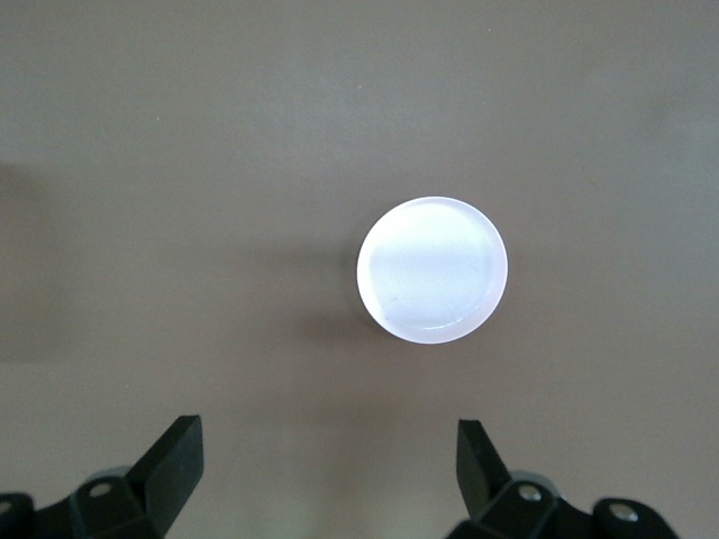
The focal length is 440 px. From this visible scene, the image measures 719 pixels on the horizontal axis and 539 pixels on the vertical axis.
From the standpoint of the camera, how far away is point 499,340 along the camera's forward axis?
57.1 cm

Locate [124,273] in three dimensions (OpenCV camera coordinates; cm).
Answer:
(-30.2, 0.3, 54.9)

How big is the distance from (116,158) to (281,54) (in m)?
0.23

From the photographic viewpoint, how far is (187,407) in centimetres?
58.5

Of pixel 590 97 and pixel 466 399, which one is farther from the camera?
pixel 466 399

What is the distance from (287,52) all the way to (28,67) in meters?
0.30

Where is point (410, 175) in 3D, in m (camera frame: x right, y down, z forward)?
(0.059, -0.116, 0.528)

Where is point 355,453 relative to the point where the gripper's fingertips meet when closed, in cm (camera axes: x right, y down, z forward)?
(0.1, 19.2, 43.6)

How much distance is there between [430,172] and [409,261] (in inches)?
4.37

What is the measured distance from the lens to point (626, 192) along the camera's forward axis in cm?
53.4

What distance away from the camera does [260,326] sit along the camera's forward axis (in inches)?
22.20

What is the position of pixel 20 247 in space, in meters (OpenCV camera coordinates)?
(-0.429, -0.030, 0.541)

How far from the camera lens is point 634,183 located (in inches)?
20.93

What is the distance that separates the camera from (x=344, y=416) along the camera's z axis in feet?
1.93

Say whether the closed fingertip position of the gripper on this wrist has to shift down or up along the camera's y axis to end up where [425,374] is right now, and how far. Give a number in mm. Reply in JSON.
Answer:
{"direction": "down", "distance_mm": 78}

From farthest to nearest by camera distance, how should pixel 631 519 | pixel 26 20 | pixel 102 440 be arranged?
1. pixel 102 440
2. pixel 26 20
3. pixel 631 519

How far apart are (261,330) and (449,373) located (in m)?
0.26

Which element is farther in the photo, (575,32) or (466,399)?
(466,399)

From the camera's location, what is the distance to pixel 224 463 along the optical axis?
1.974 feet

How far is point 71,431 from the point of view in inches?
23.26

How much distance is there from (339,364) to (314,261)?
14.2cm

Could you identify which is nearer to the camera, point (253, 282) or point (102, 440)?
point (253, 282)

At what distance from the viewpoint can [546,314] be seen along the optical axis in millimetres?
564

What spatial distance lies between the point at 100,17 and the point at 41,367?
445mm

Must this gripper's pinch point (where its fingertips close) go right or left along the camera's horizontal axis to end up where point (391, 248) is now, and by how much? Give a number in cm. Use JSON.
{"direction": "right", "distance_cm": 4.7}

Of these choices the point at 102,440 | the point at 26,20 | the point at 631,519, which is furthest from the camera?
the point at 102,440

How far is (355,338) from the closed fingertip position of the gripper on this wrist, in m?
0.41
